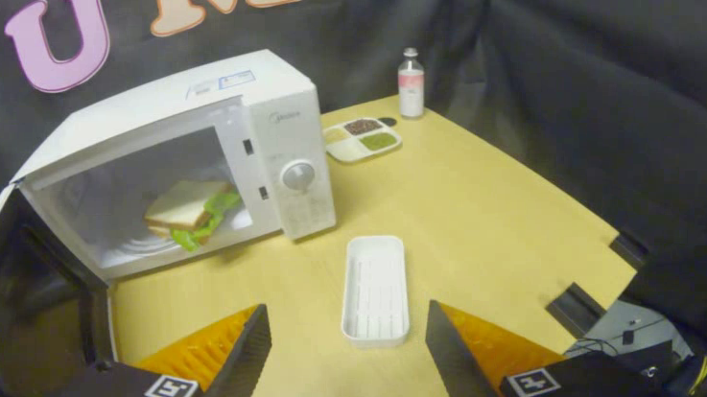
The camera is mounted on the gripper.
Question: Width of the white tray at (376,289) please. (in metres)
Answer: I'd put it at 0.078 m.

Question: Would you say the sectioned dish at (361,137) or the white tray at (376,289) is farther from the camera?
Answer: The more distant is the sectioned dish.

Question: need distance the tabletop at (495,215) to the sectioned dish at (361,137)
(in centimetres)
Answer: Straight line: 33.8 cm.

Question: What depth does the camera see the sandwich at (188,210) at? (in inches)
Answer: Maybe 15.7 in.

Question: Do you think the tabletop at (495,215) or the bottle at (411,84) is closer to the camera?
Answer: The tabletop.

